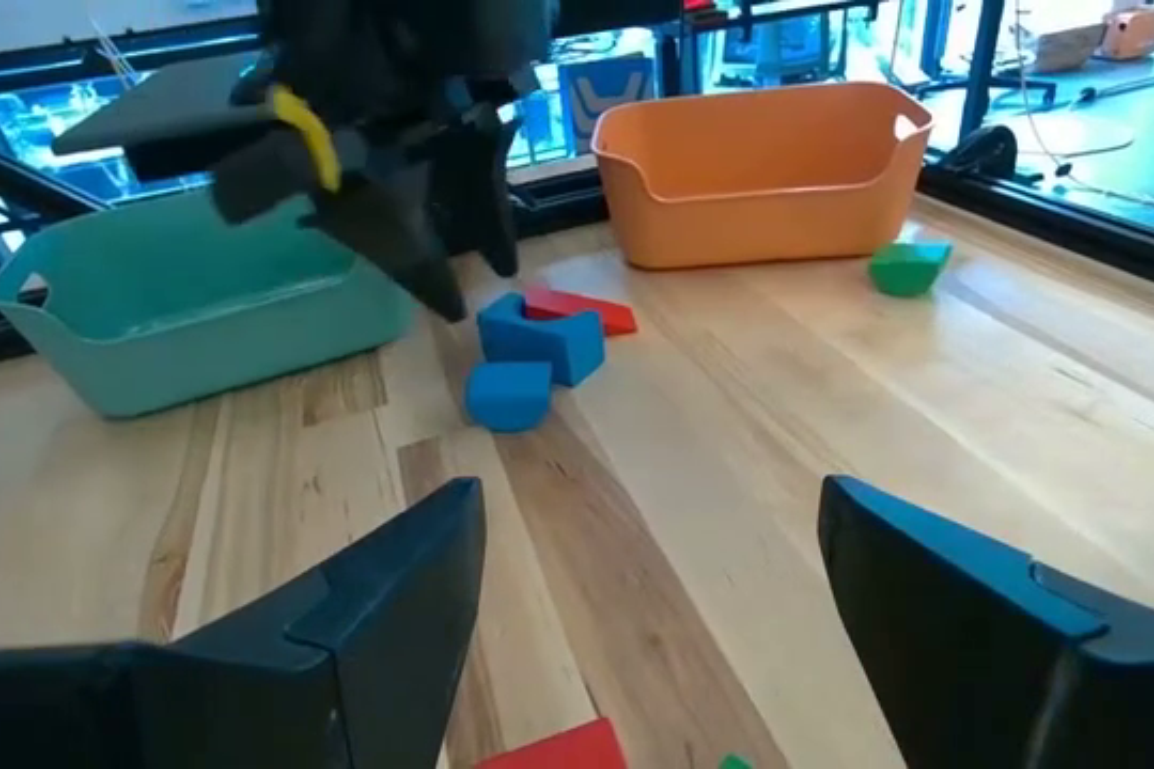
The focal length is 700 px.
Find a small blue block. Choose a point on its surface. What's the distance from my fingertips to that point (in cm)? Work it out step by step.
Where the fingertips would meet: pixel (662, 504), depth ≈ 10.9 cm
Small blue block: pixel (565, 340), depth ≈ 33.7 cm
Ahead = object depth - fingertip depth = 33.7 - 10.9 = 22.8 cm
Right of the fingertips ≈ -2.5 cm
Down from the fingertips ≈ -4.0 cm
Distance = √(ahead² + right² + down²) = √(22.8² + (-2.5)² + (-4.0)²) = 23.3 cm
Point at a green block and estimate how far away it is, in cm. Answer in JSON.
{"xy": [907, 263], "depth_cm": 38.0}
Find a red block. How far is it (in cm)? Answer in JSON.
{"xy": [550, 302], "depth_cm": 37.9}
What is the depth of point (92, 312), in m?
0.419
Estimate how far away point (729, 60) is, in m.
3.139
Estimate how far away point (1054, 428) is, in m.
0.286
